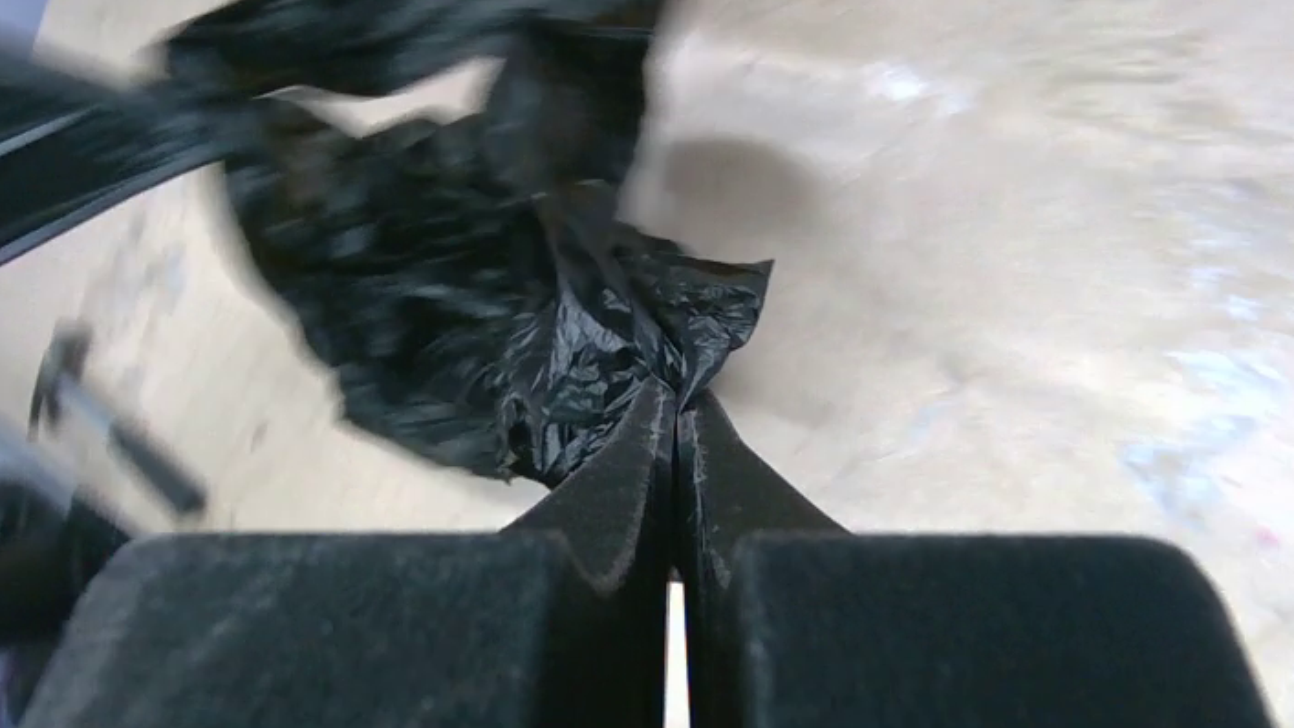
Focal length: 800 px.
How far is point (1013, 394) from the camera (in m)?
0.29
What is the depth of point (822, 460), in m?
0.31
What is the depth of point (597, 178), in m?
0.26
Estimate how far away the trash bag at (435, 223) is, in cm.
25.5
